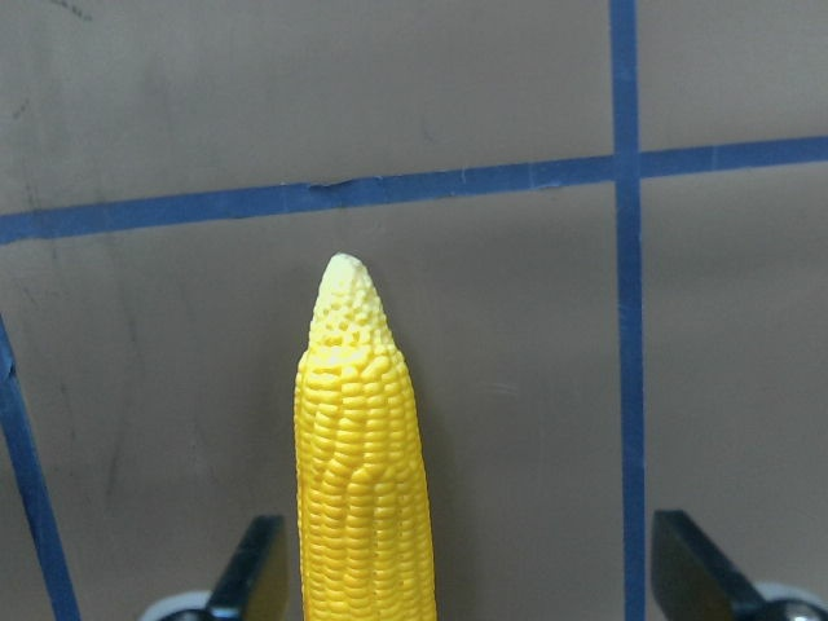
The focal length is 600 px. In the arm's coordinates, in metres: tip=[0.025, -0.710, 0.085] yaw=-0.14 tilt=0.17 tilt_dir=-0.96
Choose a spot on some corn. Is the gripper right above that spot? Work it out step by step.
Corn: pixel (366, 556)
Going straight down, the gripper lands at: (425, 412)
Error right in the image ≈ -0.026 m
Error up in the image ≈ -0.030 m
Image right, in the arm's axes = (cos(yaw), sin(yaw)) = (cos(-0.14), sin(-0.14)) = (0.990, -0.140)
Image up, in the arm's axes = (-sin(yaw), cos(yaw)) = (0.140, 0.990)
Move = error right × image right + error up × image up = -0.026 × (0.990, -0.140) + (-0.030) × (0.140, 0.990) = (-0.030, -0.026) m
Target = tip + move = (0.025, -0.710) + (-0.030, -0.026) = (-0.005, -0.736) m
Length of the move = √((-0.030)² + (-0.026)²) = 0.040 m
Lined up (within 0.02 m)? 0.040 ≥ 0.02, so no
